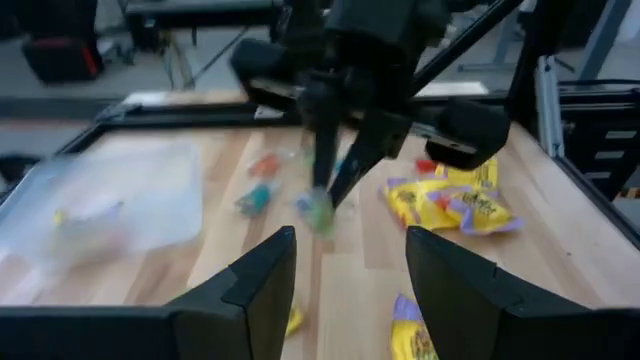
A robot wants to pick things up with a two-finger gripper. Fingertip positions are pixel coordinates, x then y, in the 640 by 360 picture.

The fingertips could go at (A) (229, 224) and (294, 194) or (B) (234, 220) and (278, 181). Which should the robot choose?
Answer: B

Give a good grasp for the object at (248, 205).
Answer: [[223, 214], [286, 186]]

